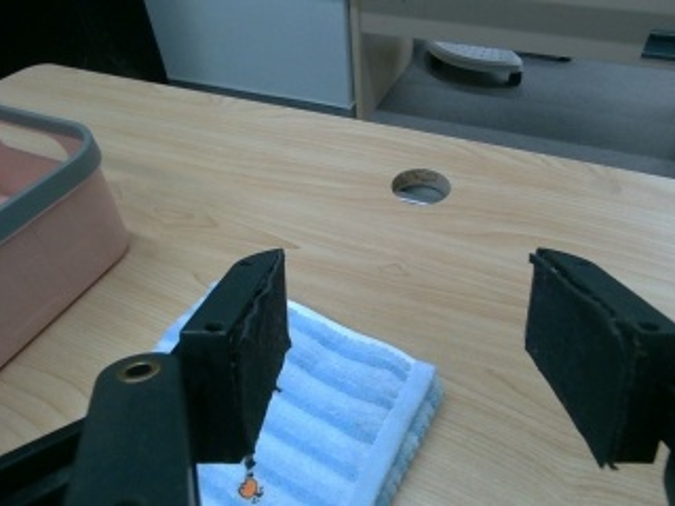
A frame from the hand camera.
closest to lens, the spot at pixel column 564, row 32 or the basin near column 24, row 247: The basin near column 24, row 247.
